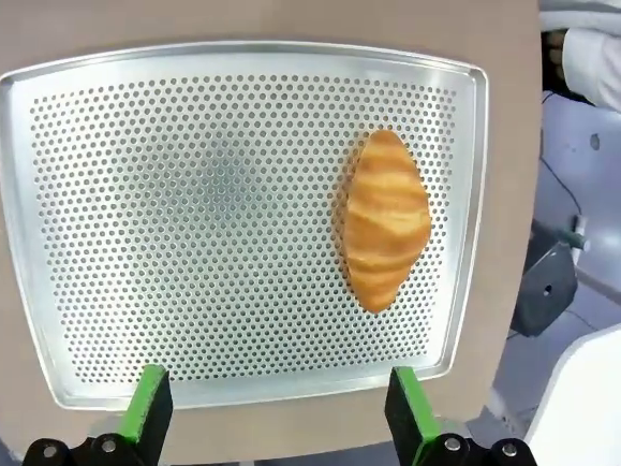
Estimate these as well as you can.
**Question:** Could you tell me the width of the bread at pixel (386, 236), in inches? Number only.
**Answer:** 2.6

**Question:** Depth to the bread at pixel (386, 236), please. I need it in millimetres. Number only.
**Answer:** 272

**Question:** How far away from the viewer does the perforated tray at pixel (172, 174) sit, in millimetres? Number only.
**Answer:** 280

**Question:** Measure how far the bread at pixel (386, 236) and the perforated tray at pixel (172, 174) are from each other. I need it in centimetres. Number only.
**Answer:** 16.5

